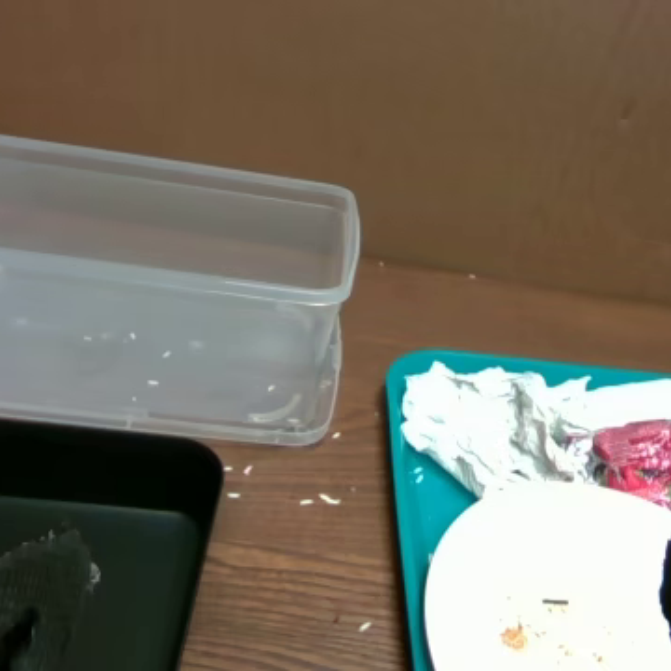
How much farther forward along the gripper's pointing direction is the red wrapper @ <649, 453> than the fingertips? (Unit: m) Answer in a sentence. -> Depth-wise, along the approach, the red wrapper @ <649, 453> lies in front of the fingers by 0.213m.
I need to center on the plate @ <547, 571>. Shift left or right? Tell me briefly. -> Measured against the claw, the plate @ <547, 571> lies right.
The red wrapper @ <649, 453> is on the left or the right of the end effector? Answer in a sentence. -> To grasp the red wrapper @ <649, 453>, the jaws have to slide right.
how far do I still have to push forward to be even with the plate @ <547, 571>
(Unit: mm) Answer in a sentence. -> Projected onto the approach axis, the distance from the fingertips to the plate @ <547, 571> comes to 143mm.
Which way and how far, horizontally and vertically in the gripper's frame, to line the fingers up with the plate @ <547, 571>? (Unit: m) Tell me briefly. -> You'd move 0.083m right and 0.159m down.
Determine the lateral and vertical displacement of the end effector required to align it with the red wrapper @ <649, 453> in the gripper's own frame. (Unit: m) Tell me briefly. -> It's 0.158m right and 0.142m down.
